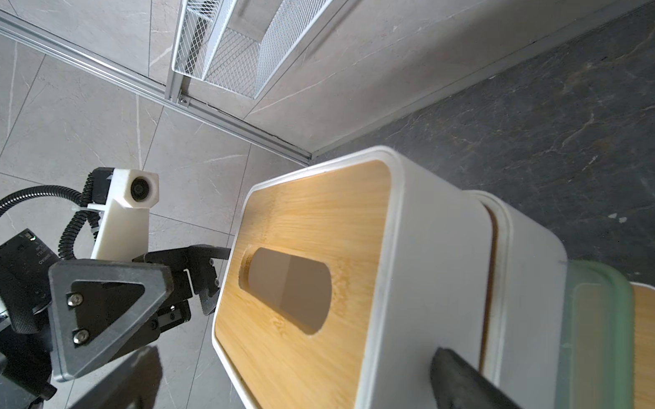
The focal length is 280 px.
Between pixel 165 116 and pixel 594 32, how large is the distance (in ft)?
2.641

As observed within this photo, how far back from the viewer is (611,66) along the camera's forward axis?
331 mm

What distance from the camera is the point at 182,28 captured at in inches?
15.72

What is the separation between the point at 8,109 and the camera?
20.18 inches

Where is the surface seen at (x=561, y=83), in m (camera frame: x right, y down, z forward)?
(0.277, -0.135, 0.365)

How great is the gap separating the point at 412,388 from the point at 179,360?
752 millimetres

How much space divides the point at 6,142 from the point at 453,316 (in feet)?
2.711

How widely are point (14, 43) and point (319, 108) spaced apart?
667 millimetres

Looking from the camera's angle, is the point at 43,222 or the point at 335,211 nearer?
the point at 335,211

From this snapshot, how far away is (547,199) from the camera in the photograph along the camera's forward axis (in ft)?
1.131

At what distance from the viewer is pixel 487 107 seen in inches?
17.03

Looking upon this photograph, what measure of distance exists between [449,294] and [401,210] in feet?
0.118

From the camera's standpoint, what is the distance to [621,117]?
31.4 centimetres

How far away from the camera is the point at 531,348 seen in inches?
5.30

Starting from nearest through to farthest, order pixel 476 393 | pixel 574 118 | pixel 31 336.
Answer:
1. pixel 476 393
2. pixel 31 336
3. pixel 574 118

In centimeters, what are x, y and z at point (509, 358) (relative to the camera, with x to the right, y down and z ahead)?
(7.4, 5.9, 12.4)

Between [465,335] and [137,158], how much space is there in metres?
0.761

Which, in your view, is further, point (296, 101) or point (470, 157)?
point (296, 101)

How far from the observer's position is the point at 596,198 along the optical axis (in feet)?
1.024

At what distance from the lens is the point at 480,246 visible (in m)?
0.120

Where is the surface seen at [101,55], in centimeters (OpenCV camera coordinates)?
(-52.2, -32.2, 59.1)

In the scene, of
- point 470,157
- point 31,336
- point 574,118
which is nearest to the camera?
point 31,336

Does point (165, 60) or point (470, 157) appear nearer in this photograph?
point (470, 157)
